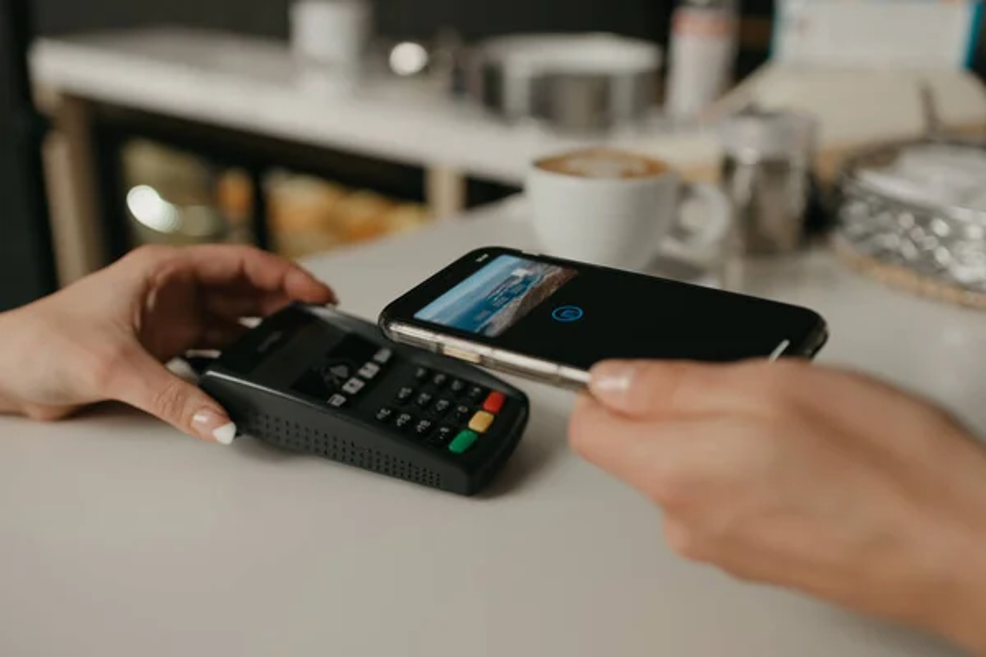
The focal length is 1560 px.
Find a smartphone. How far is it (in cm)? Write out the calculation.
Position in the image: (587, 319)
Endpoints: (387, 309), (827, 332)
Apparent span = √((827 - 387)² + (332 - 309)²) = 441 px
Physical span ≈ 13.9 cm
Distance from the camera = focal length × physical span / apparent span = 1560 × 13.9 / 441 = 49.2 cm
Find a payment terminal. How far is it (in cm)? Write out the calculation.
Position in the image: (368, 401)
Endpoints: (201, 365), (516, 441)
Apparent span = √((516 - 201)² + (441 - 365)²) = 324 px
Physical span ≈ 10.9 cm
Distance from the camera = focal length × physical span / apparent span = 1560 × 10.9 / 324 = 52.5 cm
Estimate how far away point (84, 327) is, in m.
0.531
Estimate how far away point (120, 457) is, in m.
0.525
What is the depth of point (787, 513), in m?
0.427
